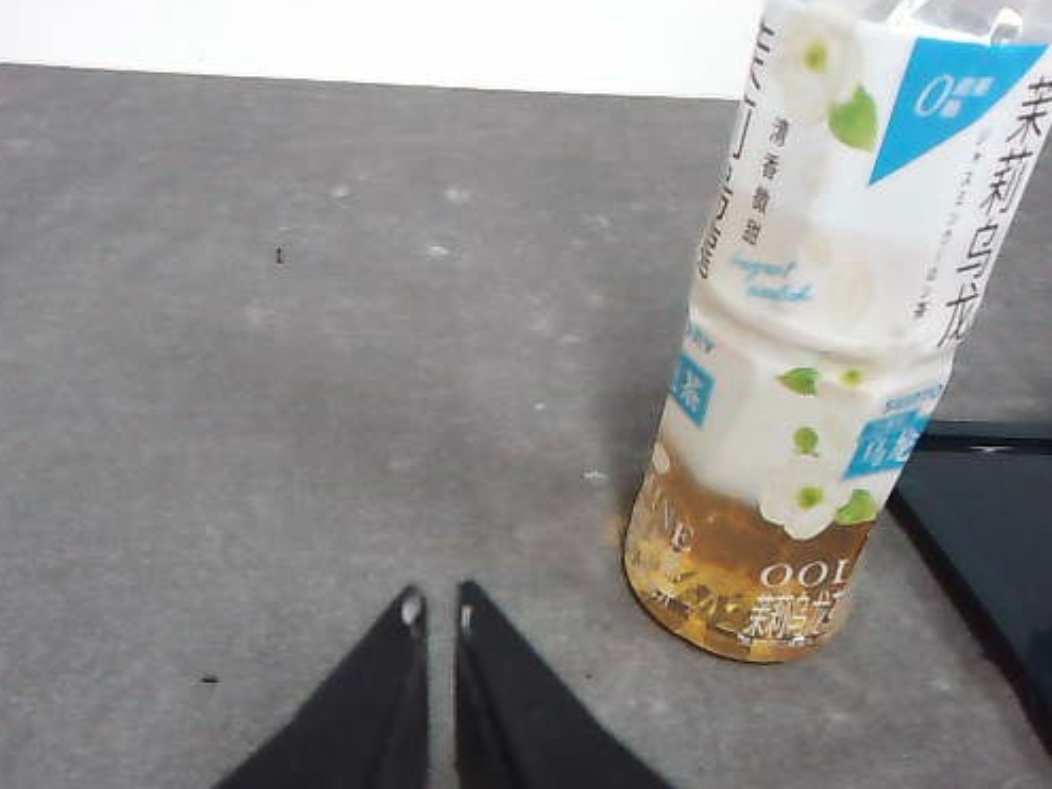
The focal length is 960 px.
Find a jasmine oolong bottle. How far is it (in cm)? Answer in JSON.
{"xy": [917, 45], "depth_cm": 16.9}
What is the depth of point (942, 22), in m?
0.171
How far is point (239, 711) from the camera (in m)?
0.247
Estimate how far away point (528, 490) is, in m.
0.328
